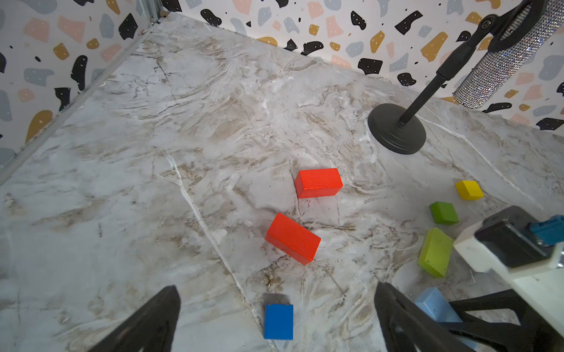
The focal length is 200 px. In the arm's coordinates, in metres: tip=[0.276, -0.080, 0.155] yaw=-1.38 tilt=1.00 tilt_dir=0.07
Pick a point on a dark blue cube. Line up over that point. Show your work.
Dark blue cube: at (278, 321)
Going straight down, the gripper lands at: (251, 305)
Offset right in the picture ≈ 0.028 m
Offset up in the picture ≈ -0.015 m
Picture right, in the arm's axes = (cos(yaw), sin(yaw)) = (cos(-1.38), sin(-1.38)) = (0.190, -0.982)
Picture up, in the arm's axes = (-sin(yaw), cos(yaw)) = (0.982, 0.190)
Move = offset right × picture right + offset up × picture up = 0.028 × (0.190, -0.982) + (-0.015) × (0.982, 0.190) = (-0.009, -0.030) m
Goal = tip + move = (0.276, -0.080) + (-0.009, -0.030) = (0.267, -0.110) m
Distance to move = √((-0.009)² + (-0.030)²) = 0.031 m
Lined up before the move (within 0.02 m)? 0.031 ≥ 0.02, so no
